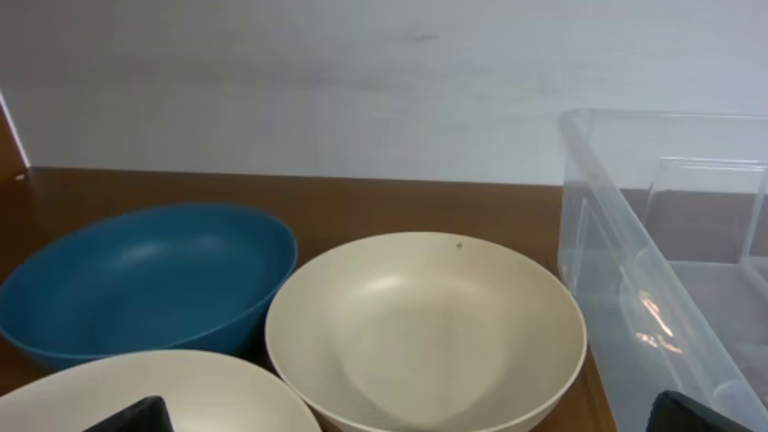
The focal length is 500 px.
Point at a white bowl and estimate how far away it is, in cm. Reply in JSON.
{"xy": [426, 327], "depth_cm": 37.5}
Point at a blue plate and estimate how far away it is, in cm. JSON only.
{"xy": [162, 278], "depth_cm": 42.6}
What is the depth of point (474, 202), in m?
0.574
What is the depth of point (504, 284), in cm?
37.9
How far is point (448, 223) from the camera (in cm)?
52.9
